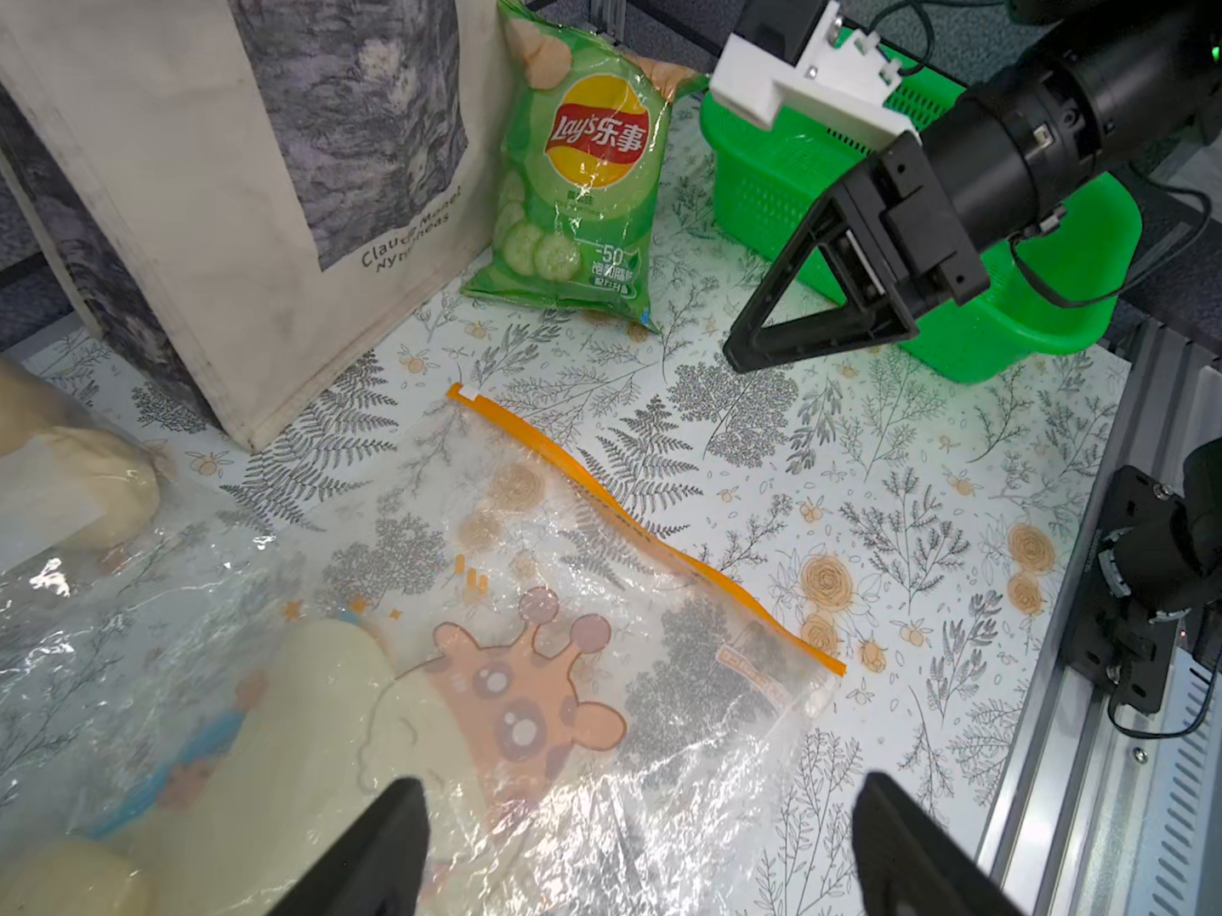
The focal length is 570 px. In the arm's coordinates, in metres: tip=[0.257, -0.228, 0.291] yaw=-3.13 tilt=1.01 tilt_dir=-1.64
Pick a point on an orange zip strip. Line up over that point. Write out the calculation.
Orange zip strip: at (496, 414)
Where the gripper would land: (575, 828)
Offset right in the picture ~ -0.074 m
Offset up in the picture ~ 0.261 m
Picture right, in the arm's axes = (cos(yaw), sin(yaw)) = (cos(-3.13), sin(-3.13)) = (-1.000, -0.012)
Picture up, in the arm's axes = (-sin(yaw), cos(yaw)) = (0.012, -1.000)
Move = offset right * picture right + offset up * picture up = -0.074 * (-1.000, -0.012) + 0.261 * (0.012, -1.000) = (0.077, -0.260) m
New position = tip + move = (0.257, -0.228) + (0.077, -0.260) = (0.334, -0.488) m
Length of the move = sqrt(0.077**2 + (-0.260)**2) = 0.271 m
Lined up to begin with (within 0.02 m)? 0.271 >= 0.02, so no
